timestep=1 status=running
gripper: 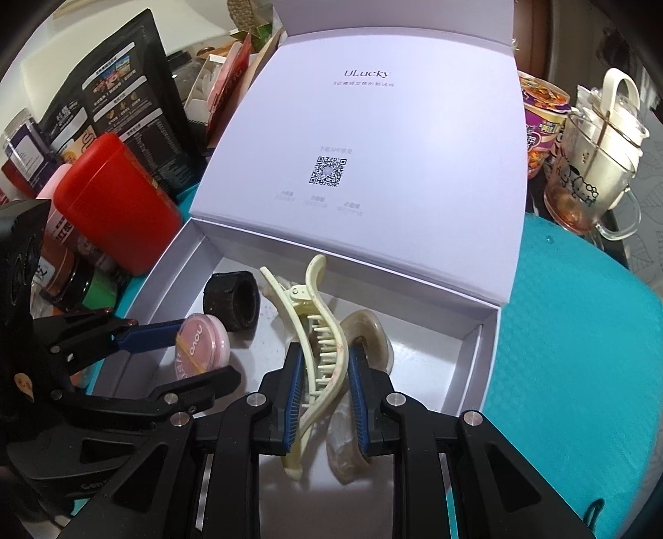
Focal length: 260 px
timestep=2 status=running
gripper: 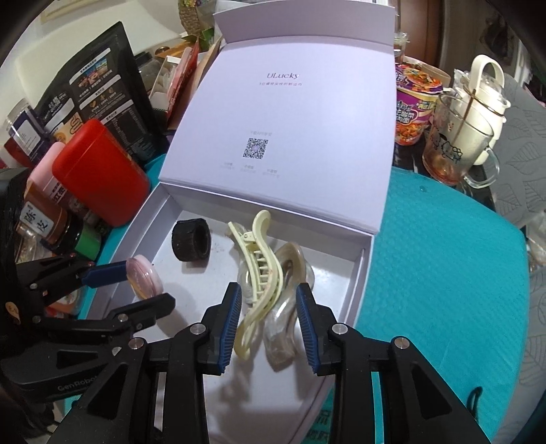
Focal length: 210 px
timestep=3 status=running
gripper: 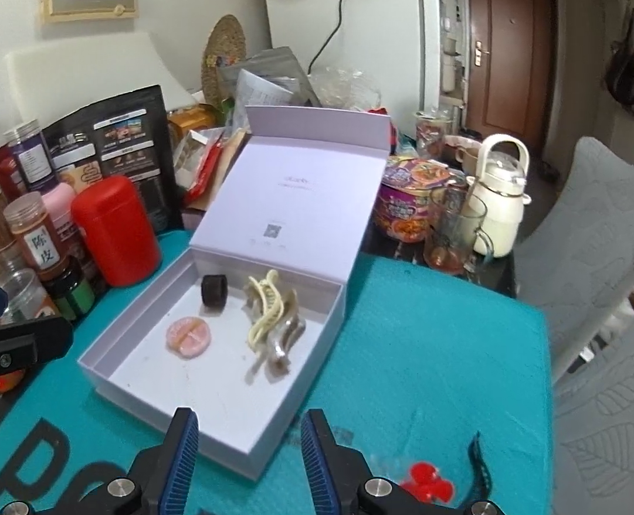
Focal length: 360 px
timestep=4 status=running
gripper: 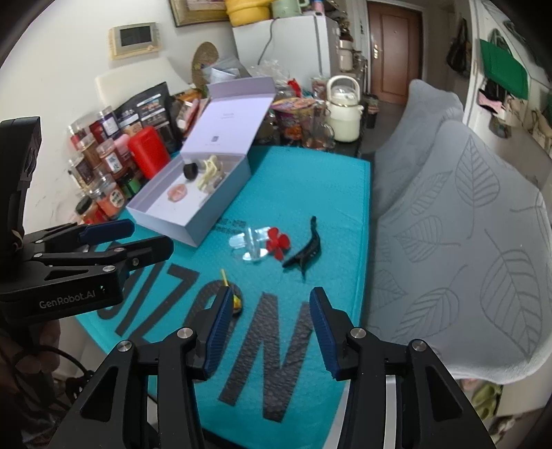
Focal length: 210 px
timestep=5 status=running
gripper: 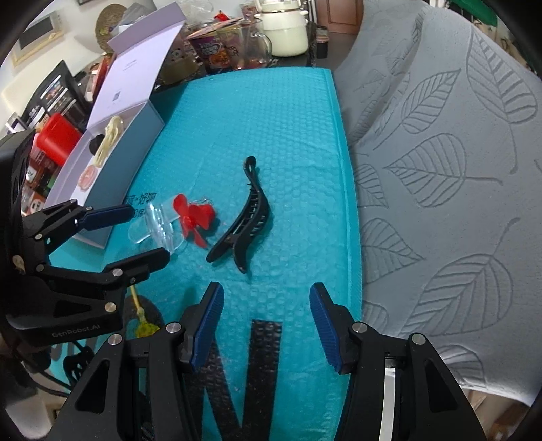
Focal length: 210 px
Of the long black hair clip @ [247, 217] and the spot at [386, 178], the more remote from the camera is the spot at [386, 178].
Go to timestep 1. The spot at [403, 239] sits 12.0 cm from the camera.
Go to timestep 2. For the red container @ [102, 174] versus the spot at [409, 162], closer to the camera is the red container @ [102, 174].
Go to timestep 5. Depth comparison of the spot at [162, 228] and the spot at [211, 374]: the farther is the spot at [162, 228].
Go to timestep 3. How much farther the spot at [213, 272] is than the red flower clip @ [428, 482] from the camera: 23.0 cm.
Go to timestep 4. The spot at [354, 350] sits 7.1 cm from the camera.
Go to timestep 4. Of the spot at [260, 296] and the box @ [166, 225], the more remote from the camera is the box @ [166, 225].
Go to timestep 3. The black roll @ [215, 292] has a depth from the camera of 42.9 cm.
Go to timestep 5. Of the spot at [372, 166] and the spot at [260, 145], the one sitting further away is the spot at [372, 166].
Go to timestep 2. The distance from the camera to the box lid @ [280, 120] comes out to 16.4 cm.
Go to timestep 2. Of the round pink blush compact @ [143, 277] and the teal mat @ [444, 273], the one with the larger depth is the teal mat.
